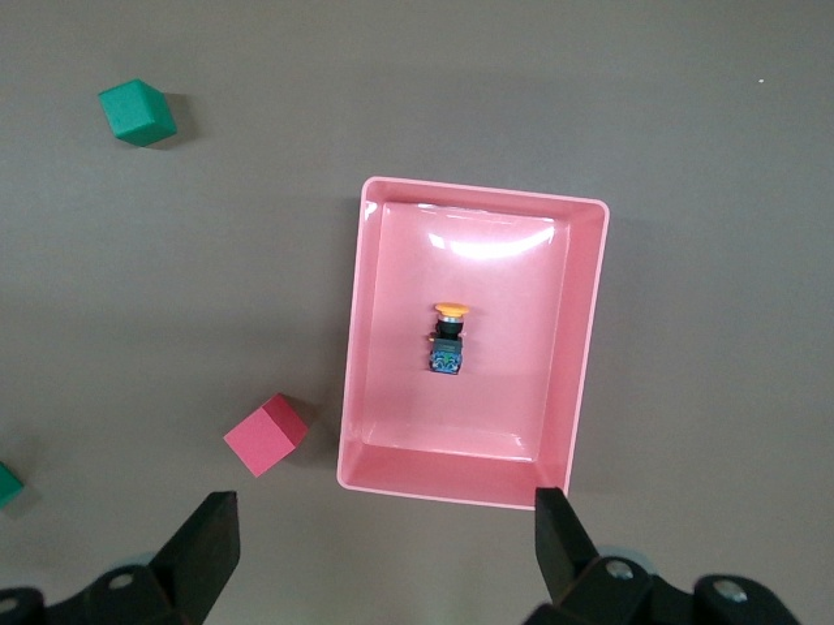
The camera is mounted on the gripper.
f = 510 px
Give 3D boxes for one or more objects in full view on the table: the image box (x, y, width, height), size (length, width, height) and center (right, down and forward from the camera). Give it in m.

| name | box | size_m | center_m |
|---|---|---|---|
| green cube | [99, 79, 78, 68] | [0.057, 0.057, 0.049] | [-0.304, -0.220, 0.562] |
| pink cube | [224, 395, 84, 82] | [0.067, 0.060, 0.065] | [-0.170, 0.139, 0.592] |
| pink plastic tray | [338, 177, 271, 332] | [0.324, 0.245, 0.088] | [0.052, 0.032, 0.557] |

